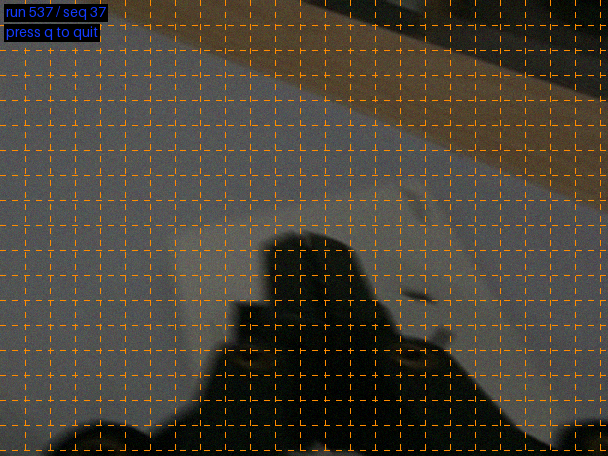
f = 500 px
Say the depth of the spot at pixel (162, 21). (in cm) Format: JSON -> {"answer_cm": 30.9}
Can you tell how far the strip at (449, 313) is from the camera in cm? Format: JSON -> {"answer_cm": 13.8}
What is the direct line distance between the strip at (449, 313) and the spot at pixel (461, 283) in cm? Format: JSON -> {"answer_cm": 1.1}
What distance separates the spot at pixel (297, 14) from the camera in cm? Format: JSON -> {"answer_cm": 31.3}
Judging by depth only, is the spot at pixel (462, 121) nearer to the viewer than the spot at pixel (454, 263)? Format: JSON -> {"answer": false}
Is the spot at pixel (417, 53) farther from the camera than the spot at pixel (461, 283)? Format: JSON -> {"answer": true}
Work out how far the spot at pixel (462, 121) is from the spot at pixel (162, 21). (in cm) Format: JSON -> {"answer_cm": 19.3}
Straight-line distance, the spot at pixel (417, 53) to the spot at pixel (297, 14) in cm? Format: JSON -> {"answer_cm": 8.0}
